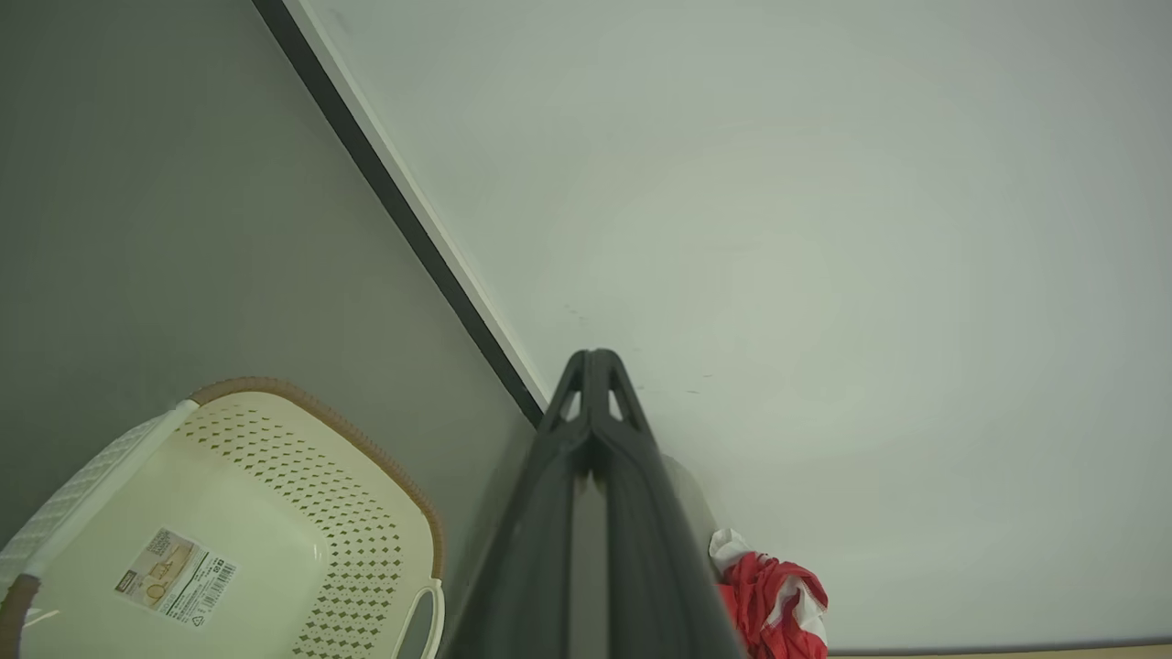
5 cm wide hole, the small white label pass or not
no
What depth would a depth sensor at the camera report for the small white label in cm?
37.2 cm
